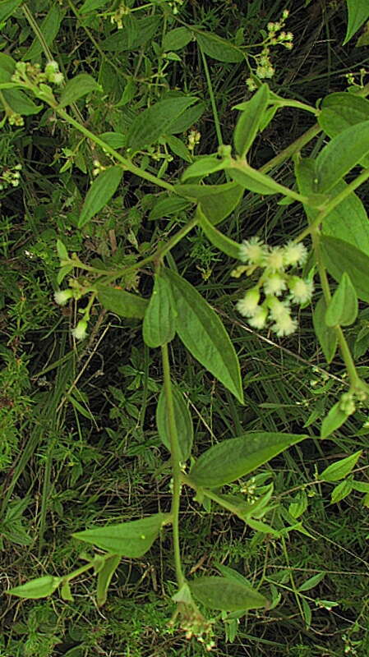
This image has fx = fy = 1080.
A grasp on the white fluffy flower cluster located at 273,284 requires a jaw opening of about 0.04 m.
The 3D distance between the white fluffy flower cluster located at 273,284 and the slender green stalk located at 174,464 comes to 0.12 m.
